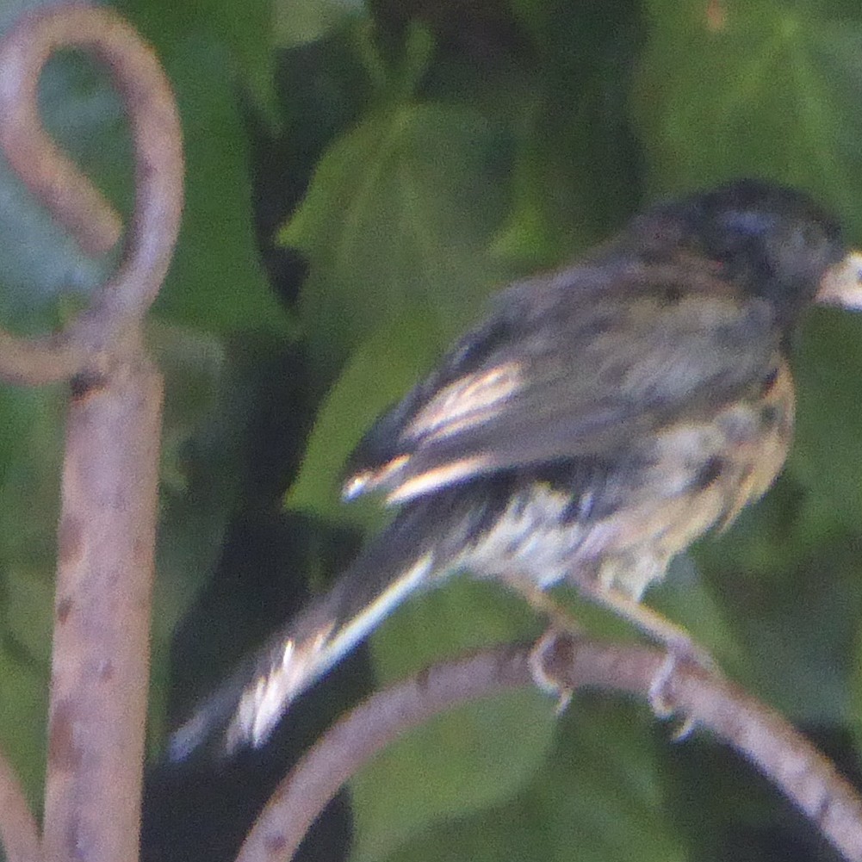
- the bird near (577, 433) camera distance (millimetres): 348
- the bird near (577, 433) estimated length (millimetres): 138
